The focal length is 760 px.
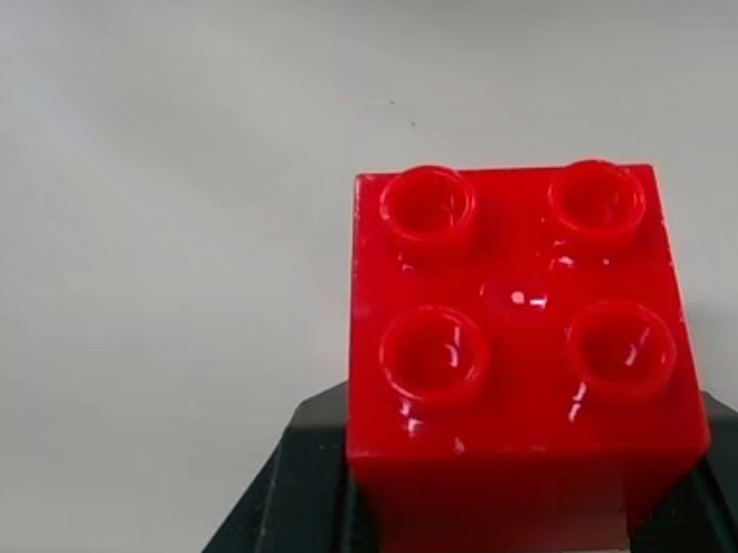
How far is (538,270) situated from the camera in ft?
0.244

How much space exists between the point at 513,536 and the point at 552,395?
0.89 inches

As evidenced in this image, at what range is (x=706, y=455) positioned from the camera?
0.069 meters

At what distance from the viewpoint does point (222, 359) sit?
10.7cm

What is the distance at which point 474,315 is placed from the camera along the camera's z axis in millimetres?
72

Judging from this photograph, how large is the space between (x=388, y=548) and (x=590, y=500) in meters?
0.023

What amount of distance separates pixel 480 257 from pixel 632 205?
0.016 m

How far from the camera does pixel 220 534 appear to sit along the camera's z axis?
0.221 ft

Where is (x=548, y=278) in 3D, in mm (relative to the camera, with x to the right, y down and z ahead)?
(18, 0, 74)

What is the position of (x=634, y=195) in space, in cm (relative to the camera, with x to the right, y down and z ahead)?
(2.7, -0.8, 7.6)

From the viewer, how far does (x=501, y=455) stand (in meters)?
0.065

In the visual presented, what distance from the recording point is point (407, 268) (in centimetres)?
7.7

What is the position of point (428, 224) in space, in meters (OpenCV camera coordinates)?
(0.006, -0.005, 0.079)

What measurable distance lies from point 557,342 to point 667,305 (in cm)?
1.2

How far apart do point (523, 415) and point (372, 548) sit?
0.023 m

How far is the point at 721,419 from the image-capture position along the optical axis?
0.074m

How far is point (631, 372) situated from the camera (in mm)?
67

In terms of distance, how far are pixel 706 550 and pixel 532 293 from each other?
28 mm
